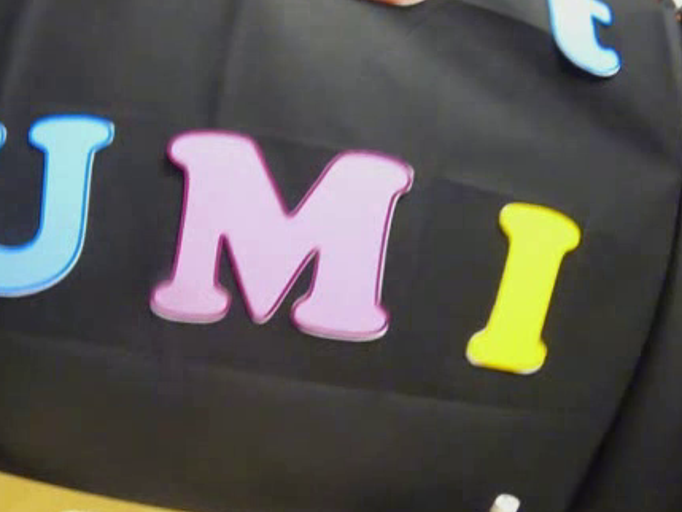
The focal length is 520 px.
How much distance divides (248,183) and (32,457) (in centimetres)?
61.3

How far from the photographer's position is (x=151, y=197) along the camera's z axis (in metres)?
0.70

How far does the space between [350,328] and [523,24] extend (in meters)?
0.70

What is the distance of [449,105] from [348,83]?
161 millimetres

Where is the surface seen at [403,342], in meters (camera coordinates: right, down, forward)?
(0.098, 0.148, 0.793)

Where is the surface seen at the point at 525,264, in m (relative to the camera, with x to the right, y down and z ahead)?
(0.308, 0.004, 0.836)

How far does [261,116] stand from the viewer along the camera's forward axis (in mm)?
728

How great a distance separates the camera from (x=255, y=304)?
73.9 centimetres

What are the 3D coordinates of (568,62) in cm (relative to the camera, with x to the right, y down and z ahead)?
(43.4, -42.6, 83.9)

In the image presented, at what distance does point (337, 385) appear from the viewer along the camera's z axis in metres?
0.77

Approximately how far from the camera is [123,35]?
67.6 cm

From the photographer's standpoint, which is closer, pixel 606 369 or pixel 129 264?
pixel 129 264

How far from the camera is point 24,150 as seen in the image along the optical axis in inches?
25.82

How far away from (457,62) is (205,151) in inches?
17.18

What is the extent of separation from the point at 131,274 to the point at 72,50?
0.41m

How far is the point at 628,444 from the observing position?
875 mm

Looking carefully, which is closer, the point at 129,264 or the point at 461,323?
the point at 129,264

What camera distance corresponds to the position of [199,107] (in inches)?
27.86

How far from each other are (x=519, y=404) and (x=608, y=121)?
61.9cm

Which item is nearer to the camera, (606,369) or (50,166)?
(50,166)

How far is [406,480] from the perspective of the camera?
80.9cm
